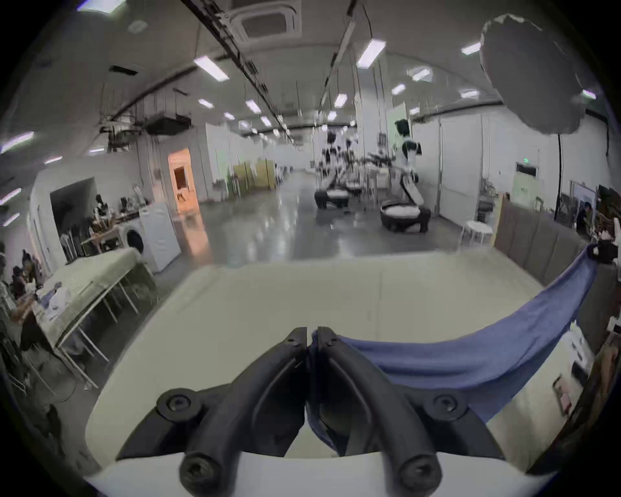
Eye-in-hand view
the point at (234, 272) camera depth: 92.0 cm
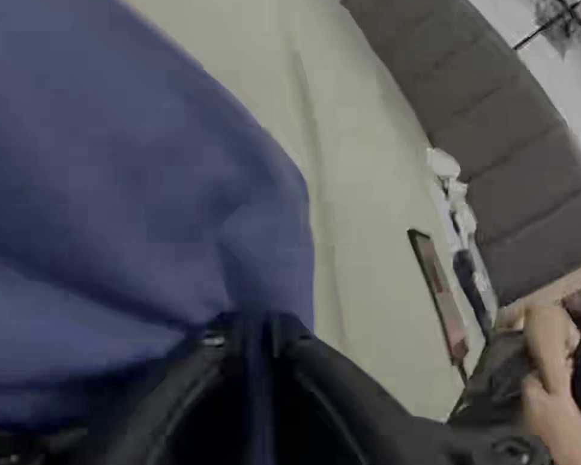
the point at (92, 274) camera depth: 9.4 cm
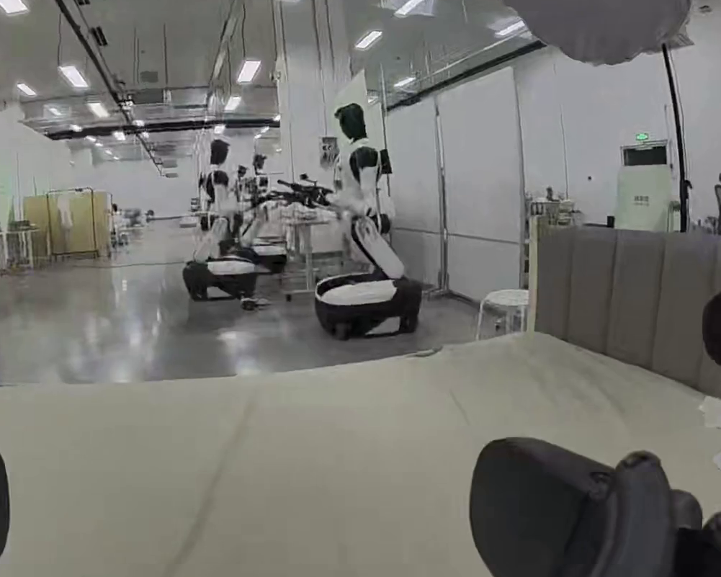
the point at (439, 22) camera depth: 783.5 cm
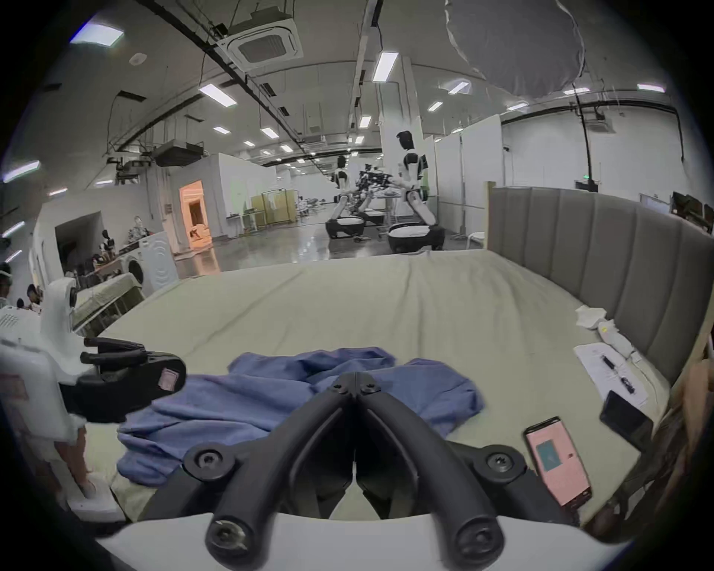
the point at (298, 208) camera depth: 728.0 cm
